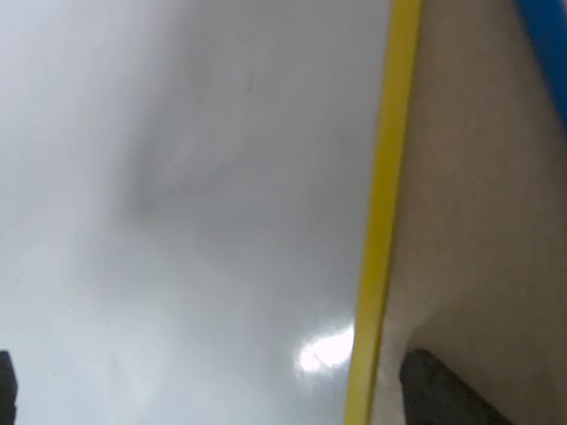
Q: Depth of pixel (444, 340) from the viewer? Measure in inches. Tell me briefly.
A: Depth: 4.3 inches.
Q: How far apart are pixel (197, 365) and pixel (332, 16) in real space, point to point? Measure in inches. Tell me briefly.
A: That's roughly 4.3 inches.
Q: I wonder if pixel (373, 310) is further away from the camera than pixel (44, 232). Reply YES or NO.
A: NO.
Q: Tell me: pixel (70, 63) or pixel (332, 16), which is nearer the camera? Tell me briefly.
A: The nearer one is pixel (332, 16).
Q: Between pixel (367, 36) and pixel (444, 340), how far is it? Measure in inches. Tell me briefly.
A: About 2.8 inches.
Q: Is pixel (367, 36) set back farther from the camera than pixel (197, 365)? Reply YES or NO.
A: NO.
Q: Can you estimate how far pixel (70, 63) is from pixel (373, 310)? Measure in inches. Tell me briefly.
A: Straight line: 4.7 inches.
